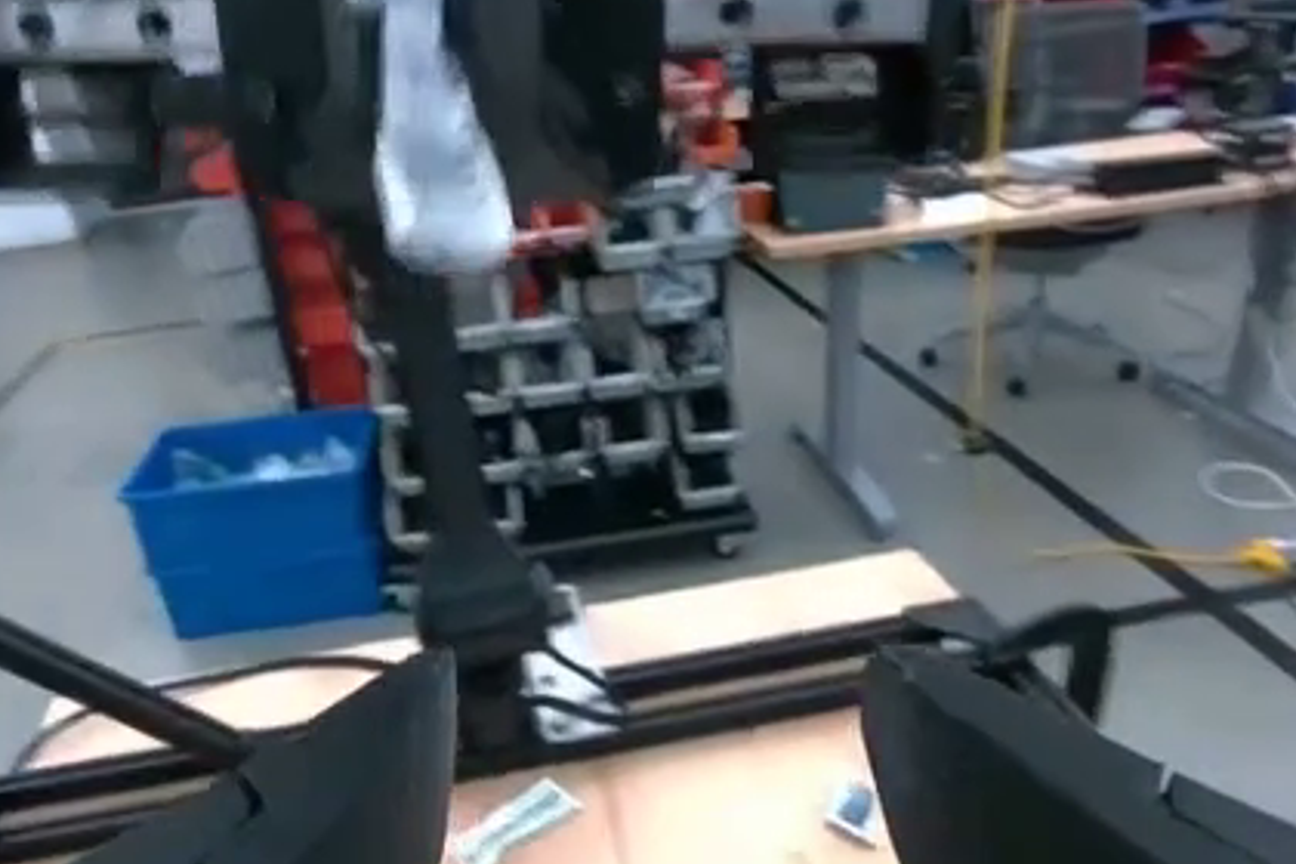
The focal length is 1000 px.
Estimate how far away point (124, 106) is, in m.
0.19
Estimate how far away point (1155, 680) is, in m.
2.00
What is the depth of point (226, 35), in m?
0.17
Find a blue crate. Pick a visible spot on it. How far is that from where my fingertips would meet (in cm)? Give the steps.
Where the fingertips would meet: pixel (654, 687), depth ≈ 10.9 cm
Blue crate: pixel (251, 523), depth ≈ 231.4 cm
Forward = object depth - fingertip depth = 231.4 - 10.9 = 220.5 cm
Right of the fingertips ≈ -72.3 cm
Down from the fingertips ≈ -0.6 cm
Straight-line distance = √(forward² + right² + down²) = √(220.5² + (-72.3)² + (-0.6)²) = 232.1 cm
